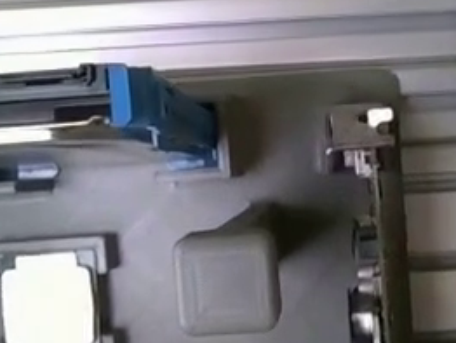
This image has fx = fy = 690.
To bring the rounded grey block near (x=230, y=281) over to the silver hard drive, does the robot need to move it down or up in the image? -> Up
Where the pale metal lid is the reference, is the rounded grey block near (x=230, y=281) right or left of it in the photo? -> Right
Which is it in the photo: is the silver hard drive to the left or to the right of the rounded grey block near (x=230, y=281)? -> Left
Seen from the camera, does the silver hard drive have to move closer or farther to get over to the pale metal lid? -> Farther
